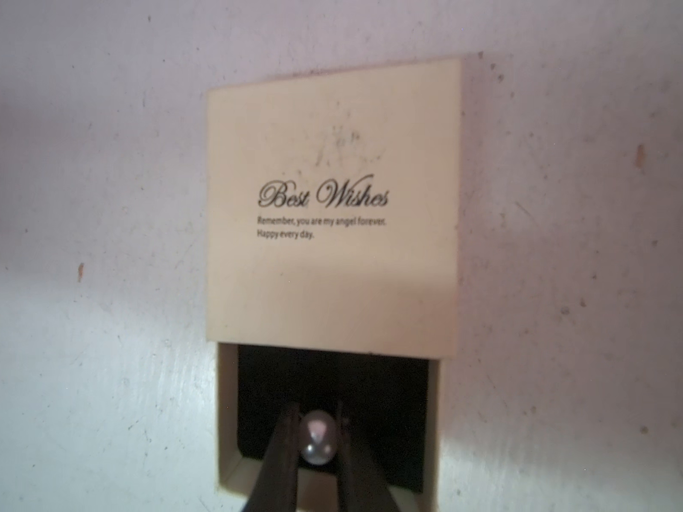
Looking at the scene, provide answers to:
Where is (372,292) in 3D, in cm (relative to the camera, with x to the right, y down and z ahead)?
(0.9, 1.1, 9.1)

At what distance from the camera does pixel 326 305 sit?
0.093 meters

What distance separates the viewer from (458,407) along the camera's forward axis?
0.120 m

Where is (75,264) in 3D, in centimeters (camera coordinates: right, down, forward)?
(-14.0, 0.4, 13.9)

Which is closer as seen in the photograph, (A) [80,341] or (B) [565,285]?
(B) [565,285]

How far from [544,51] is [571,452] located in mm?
141

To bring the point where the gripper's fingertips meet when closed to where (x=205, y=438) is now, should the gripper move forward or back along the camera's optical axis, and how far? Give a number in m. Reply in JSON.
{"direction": "forward", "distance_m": 0.037}

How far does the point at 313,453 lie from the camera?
9.8 centimetres

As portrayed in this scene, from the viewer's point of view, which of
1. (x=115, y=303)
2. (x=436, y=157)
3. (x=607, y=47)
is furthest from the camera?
(x=115, y=303)

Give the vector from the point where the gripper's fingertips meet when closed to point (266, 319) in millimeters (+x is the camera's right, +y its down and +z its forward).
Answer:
(-18, -30, 0)

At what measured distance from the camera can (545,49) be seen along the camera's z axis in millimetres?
116

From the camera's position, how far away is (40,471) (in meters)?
0.143

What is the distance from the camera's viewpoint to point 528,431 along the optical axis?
4.63 inches

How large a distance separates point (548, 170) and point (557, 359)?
0.067 m

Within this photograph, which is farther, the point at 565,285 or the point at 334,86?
the point at 565,285

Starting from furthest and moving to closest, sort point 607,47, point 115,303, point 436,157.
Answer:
point 115,303
point 607,47
point 436,157

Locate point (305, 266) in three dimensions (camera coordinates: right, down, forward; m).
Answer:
(-0.012, 0.003, 0.094)

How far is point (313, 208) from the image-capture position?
0.094 metres

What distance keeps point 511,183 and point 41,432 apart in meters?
0.259

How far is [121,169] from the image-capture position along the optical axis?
0.135 meters

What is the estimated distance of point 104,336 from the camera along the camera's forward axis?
0.451 ft

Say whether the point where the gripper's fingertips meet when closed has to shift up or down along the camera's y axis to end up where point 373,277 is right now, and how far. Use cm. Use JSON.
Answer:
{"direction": "up", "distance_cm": 4.4}

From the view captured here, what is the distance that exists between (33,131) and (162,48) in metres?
0.087

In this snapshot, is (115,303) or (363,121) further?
(115,303)

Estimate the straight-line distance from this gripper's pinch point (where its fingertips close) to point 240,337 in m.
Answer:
0.036

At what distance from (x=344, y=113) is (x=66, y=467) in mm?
216

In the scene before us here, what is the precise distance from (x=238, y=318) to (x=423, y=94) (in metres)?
0.090
